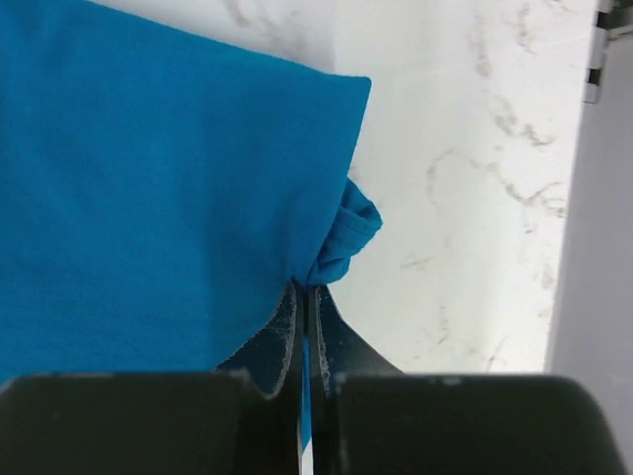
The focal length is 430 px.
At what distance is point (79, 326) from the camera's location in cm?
14.0

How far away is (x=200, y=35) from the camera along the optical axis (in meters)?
0.138

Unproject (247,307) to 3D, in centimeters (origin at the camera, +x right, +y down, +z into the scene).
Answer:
(-2.5, 2.5, 15.5)

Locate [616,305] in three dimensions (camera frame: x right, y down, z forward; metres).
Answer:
(0.184, 0.041, 0.264)

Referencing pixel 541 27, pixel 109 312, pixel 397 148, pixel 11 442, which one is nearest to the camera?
pixel 11 442

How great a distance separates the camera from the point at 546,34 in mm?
206

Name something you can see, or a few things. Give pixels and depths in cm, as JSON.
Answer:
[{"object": "blue t-shirt", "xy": [127, 178], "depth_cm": 13.7}]

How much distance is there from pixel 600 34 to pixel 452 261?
0.537 feet

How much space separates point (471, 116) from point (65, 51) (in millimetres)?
162

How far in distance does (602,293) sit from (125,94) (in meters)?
0.288

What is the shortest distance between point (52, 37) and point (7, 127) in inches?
1.17

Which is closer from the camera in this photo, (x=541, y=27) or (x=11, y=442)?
(x=11, y=442)

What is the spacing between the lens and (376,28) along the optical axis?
0.556ft

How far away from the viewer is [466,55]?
18.9 cm

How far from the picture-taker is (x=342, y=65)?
6.55 inches

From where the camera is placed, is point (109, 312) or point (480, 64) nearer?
point (109, 312)

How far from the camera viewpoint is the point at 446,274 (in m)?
0.208

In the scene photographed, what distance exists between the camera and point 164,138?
0.138 metres
